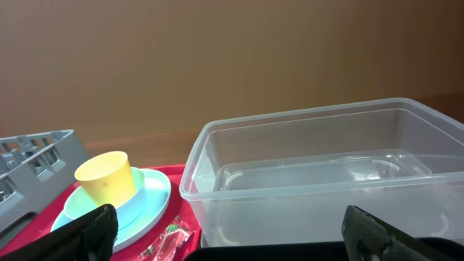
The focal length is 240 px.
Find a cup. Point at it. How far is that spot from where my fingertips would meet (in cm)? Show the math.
Where the fingertips would meet: at (229, 216), depth ~ 9.5 cm
Cup: at (107, 177), depth ~ 32.6 cm
Ahead = object depth - fingertip depth = 32.6 - 9.5 = 23.1 cm
Right of the fingertips ~ -17.0 cm
Down from the fingertips ~ 3.2 cm
Straight-line distance = sqrt(ahead**2 + right**2 + down**2) = sqrt(23.1**2 + (-17.0)**2 + 3.2**2) = 28.9 cm
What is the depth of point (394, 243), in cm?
6.6
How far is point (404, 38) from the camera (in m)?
0.510
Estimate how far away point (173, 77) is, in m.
0.602
